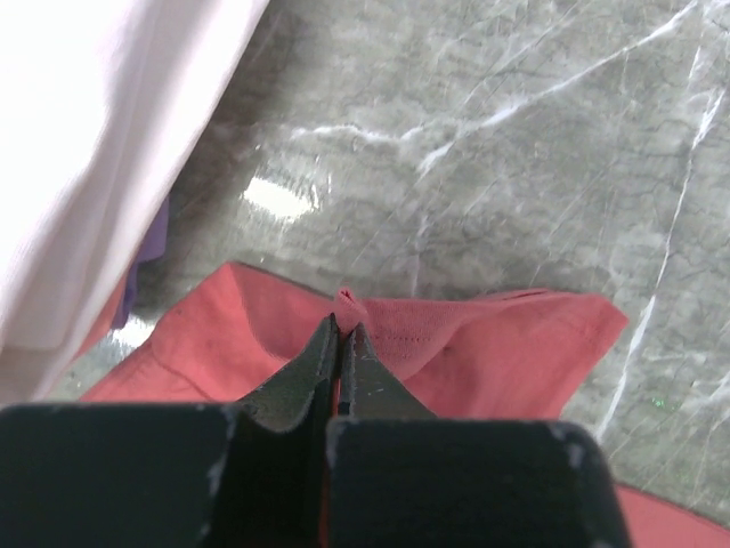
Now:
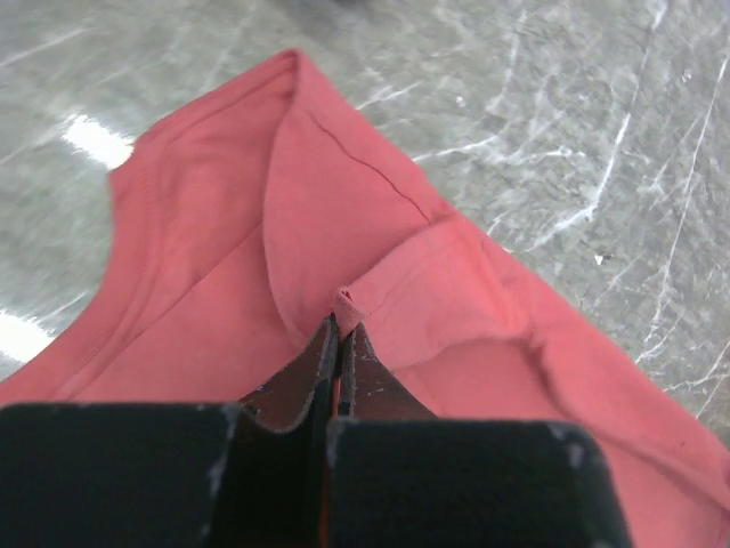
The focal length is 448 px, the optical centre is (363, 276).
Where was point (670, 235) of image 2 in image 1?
out of view
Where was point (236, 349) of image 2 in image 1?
out of view
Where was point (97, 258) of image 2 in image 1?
out of view
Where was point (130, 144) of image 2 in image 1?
out of view
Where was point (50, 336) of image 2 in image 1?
out of view
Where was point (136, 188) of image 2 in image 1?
out of view
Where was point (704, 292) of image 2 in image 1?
out of view
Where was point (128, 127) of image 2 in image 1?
out of view
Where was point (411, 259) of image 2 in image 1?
out of view
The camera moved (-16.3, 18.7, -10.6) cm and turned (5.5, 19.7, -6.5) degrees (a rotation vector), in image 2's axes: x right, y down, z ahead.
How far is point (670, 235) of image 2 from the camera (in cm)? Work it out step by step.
Same point in image 1: out of view, so can't triangulate
Depth by eye ≈ 40.5 cm
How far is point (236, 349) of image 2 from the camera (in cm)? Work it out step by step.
Same point in image 1: out of view, so can't triangulate
Depth by eye ≈ 24.0 cm
